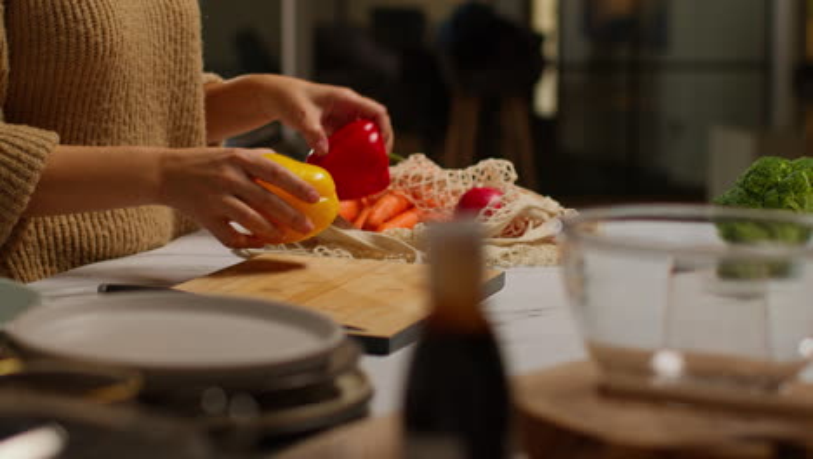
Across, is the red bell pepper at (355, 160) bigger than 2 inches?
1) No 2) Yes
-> 2) Yes
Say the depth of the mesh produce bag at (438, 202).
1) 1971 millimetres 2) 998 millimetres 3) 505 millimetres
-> 1) 1971 millimetres
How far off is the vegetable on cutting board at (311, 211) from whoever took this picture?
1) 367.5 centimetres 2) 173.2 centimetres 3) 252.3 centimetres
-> 2) 173.2 centimetres
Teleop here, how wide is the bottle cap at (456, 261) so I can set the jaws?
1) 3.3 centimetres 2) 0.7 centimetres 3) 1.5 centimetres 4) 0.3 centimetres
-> 1) 3.3 centimetres
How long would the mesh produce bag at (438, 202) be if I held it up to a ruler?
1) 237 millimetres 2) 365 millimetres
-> 2) 365 millimetres
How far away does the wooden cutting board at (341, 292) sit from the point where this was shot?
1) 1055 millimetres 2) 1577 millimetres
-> 2) 1577 millimetres
